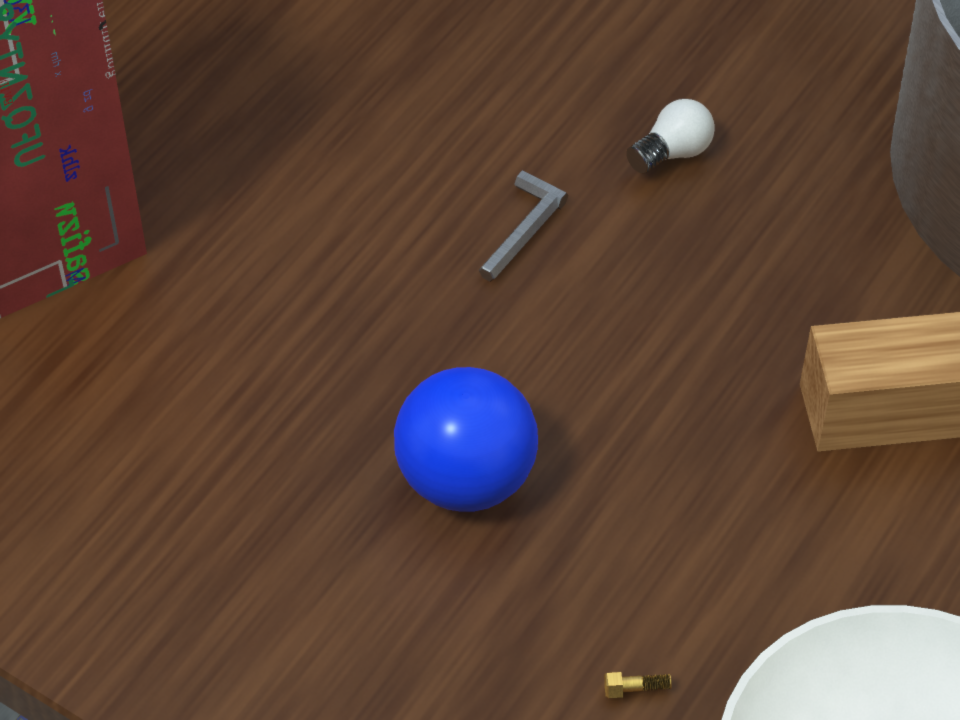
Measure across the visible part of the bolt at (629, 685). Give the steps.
Actual size ≈ 2.6 cm
Opposite edges: (604, 685), (671, 685)
Apparent size = 671 − 604 = 67 px
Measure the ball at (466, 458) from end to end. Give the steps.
Actual size ≈ 5.6 cm
Opposite edges: (466, 367), (466, 511)
Apparent size = 511 − 367 = 144 px
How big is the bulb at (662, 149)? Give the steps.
Actual size ≈ 4.2 cm
Opposite edges: (640, 172), (705, 107)
Apparent size = √((705 − 640)² + (172 − 107)²) = 92 px
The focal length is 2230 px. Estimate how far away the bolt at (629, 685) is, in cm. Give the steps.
Distance from the camera = focal length × actual size ÷ apparent size = 2230 × 2.6 ÷ 67 = 86.5 cm
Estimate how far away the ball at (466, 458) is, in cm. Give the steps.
Distance from the camera = focal length × actual size ÷ apparent size = 2230 × 5.6 ÷ 144 = 86.7 cm
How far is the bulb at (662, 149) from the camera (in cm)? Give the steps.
Distance from the camera = focal length × actual size ÷ apparent size = 2230 × 4.2 ÷ 92 = 101.8 cm
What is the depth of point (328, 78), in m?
1.039
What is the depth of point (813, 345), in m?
0.898
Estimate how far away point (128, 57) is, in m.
1.047
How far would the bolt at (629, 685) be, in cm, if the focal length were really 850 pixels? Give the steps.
Distance from the camera = focal length × actual size ÷ apparent size = 850 × 2.6 ÷ 67 = 33.0 cm
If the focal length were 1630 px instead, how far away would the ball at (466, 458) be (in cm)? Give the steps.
Distance from the camera = focal length × actual size ÷ apparent size = 1630 × 5.6 ÷ 144 = 63.4 cm
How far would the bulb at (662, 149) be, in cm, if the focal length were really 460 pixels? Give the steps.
Distance from the camera = focal length × actual size ÷ apparent size = 460 × 4.2 ÷ 92 = 21.0 cm
